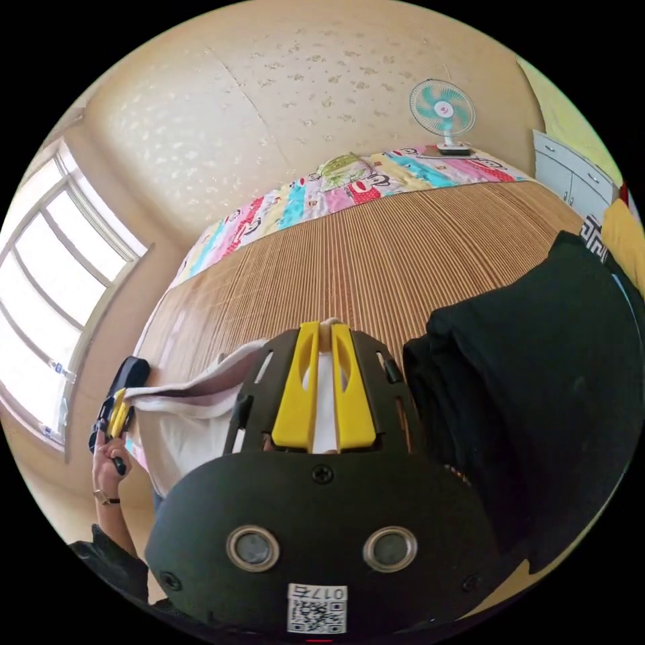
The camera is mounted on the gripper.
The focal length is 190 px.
> Is there a colourful patchwork quilt in view? Yes or no?
Yes.
> What depth does the camera see the striped bamboo mat located at (376, 262) at? (Unit: cm)
The depth of the striped bamboo mat located at (376, 262) is 49.2 cm.
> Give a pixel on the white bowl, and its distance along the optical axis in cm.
I can't answer that: there isn't a white bowl in the photo.
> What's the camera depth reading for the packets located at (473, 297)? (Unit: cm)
I can't see the packets here.
> Say how far point (207, 345) is from point (193, 197). (Unit: cm)
The distance from point (207, 345) to point (193, 197) is 177.8 cm.
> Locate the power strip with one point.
I don't see a power strip.
